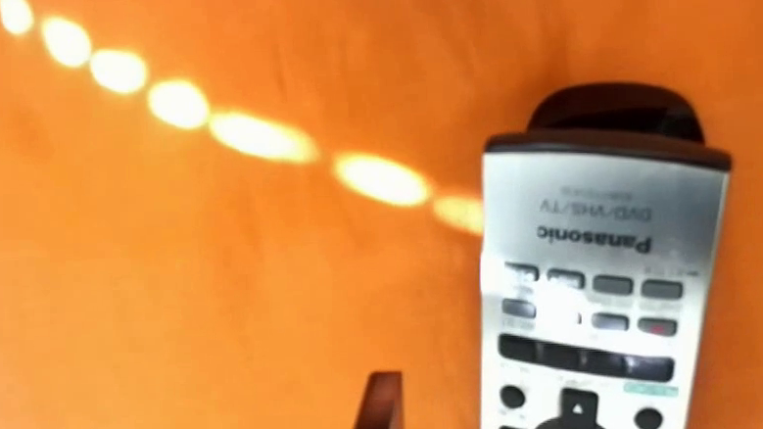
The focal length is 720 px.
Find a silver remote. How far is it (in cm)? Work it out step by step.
Position in the image: (602, 198)
Edge pixels: (482, 342), (699, 348)
Span in the image = √((699 - 482)² + (348 - 342)²) = 217 px
Physical span ≈ 4.8 cm
Depth = focal length × physical span / span in the image = 720 × 4.8 / 217 = 15.9 cm
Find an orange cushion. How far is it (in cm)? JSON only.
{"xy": [167, 289], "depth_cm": 20.4}
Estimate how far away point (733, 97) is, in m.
0.183
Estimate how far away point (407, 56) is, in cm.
17.8
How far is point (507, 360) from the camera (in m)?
0.167
